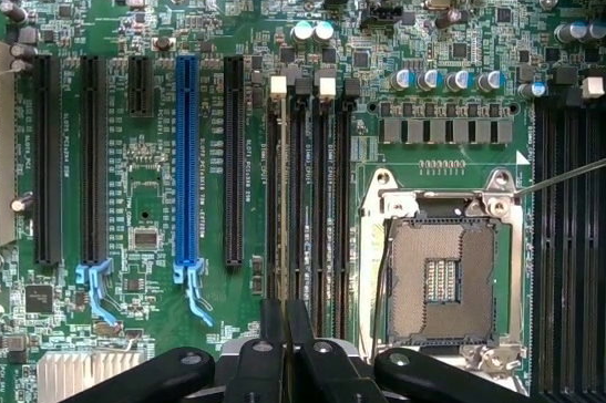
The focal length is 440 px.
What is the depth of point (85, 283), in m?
0.183
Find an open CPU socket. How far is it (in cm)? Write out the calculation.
Location: (447, 281)
Edge pixels: (360, 261), (522, 266)
Size in the image = √((522 − 360)² + (266 − 261)²) = 162 px
Actual size ≈ 7.7 cm
Depth = focal length × actual size / size in the image = 440 × 7.7 / 162 = 20.9 cm
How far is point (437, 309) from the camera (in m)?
0.199
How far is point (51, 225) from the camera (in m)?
0.190
